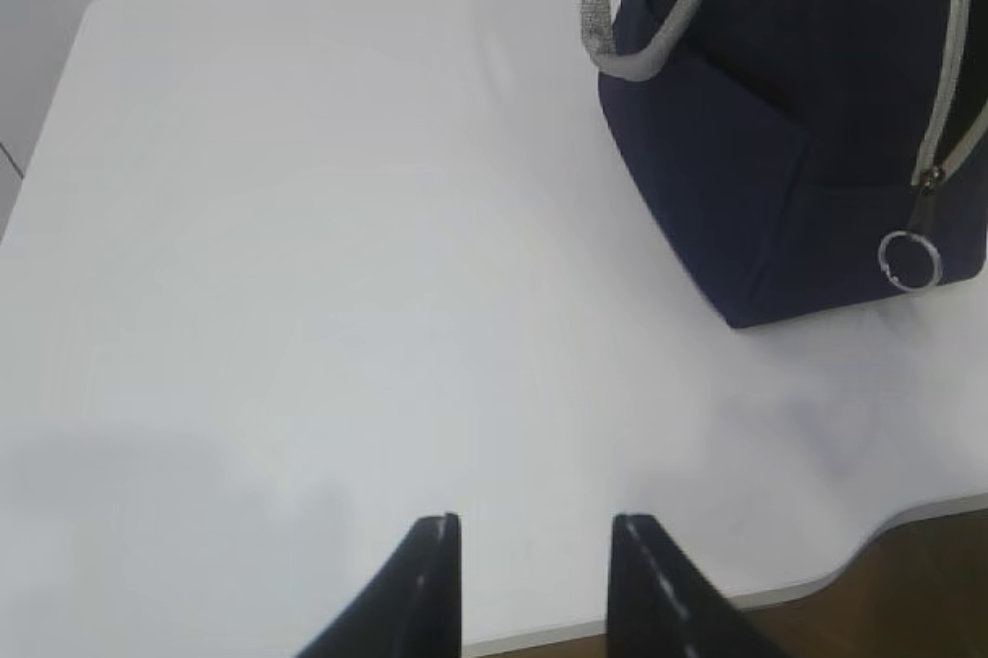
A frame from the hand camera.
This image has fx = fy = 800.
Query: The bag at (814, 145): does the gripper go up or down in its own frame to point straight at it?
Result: Move the gripper up.
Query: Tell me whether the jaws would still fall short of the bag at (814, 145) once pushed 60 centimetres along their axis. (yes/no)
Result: No.
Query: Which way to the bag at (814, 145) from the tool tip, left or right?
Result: Looks like right.
